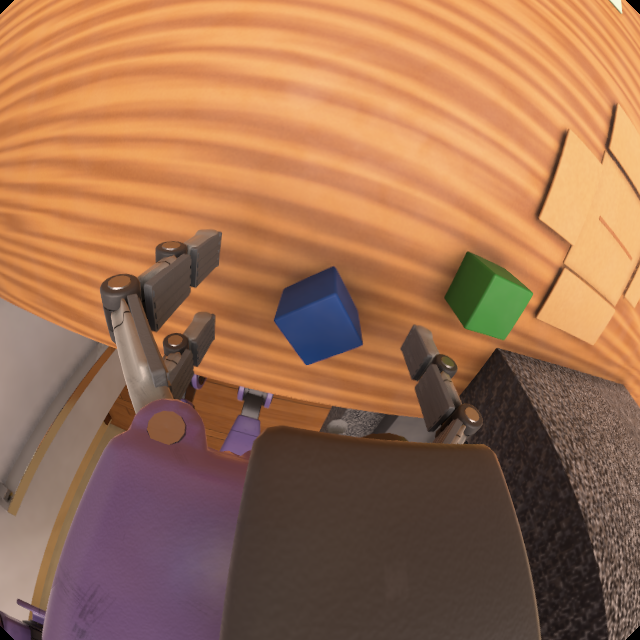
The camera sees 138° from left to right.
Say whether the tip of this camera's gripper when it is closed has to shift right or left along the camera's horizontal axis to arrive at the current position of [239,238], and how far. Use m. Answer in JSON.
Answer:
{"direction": "left", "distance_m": 0.056}

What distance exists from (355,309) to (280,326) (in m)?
0.063

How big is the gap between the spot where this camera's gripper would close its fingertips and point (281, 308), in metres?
0.032

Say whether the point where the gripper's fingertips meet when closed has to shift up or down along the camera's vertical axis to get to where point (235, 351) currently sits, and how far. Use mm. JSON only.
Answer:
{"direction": "down", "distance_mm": 31}

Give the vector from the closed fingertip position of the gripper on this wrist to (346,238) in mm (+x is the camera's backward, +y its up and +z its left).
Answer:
(-28, 56, -22)

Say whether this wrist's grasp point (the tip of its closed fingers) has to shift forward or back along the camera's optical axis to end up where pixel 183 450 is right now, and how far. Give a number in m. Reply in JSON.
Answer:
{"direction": "back", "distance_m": 0.116}

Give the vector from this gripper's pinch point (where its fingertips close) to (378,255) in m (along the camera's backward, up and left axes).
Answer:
(-0.034, 0.046, -0.046)

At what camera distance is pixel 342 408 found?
571 mm

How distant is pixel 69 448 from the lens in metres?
0.463

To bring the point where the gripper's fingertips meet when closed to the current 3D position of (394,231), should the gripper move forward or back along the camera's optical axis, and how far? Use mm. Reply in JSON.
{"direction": "forward", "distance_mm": 23}

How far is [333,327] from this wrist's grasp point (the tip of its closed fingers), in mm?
20

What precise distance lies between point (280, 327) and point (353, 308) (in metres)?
0.057

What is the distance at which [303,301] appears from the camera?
168 millimetres

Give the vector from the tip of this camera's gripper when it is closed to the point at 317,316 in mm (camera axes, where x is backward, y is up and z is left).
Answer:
(-11, 1, -2)

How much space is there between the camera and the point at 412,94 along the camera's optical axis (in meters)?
0.121

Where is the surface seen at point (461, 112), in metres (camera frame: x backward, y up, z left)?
(-0.123, 0.140, -0.096)

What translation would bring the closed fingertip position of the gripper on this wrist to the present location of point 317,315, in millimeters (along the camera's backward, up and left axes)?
(-11, 1, -2)

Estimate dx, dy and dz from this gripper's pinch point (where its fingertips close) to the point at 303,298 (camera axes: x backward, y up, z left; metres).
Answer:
(-0.017, 0.013, 0.008)

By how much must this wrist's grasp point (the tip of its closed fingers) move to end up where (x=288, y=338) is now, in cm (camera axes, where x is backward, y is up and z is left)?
(-2.2, -1.4, 1.8)

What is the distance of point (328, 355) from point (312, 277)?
2.27 inches
